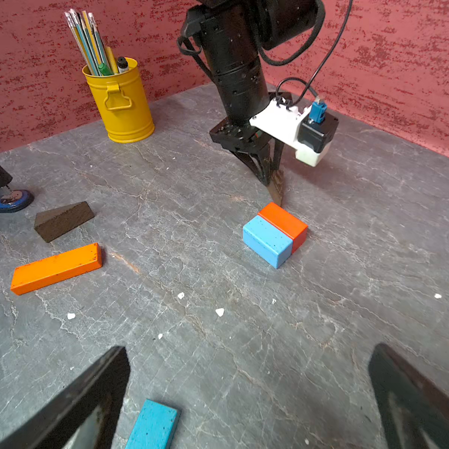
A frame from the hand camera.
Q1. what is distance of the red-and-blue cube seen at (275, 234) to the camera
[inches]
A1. About 11.9in

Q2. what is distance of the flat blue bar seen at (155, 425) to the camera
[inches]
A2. About 7.7in

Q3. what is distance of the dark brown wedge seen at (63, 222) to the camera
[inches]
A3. About 13.2in

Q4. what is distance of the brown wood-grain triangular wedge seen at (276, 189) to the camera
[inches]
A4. About 14.9in

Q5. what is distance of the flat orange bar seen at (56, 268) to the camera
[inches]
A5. About 11.5in

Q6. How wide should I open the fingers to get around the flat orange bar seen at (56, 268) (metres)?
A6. About 0.031m

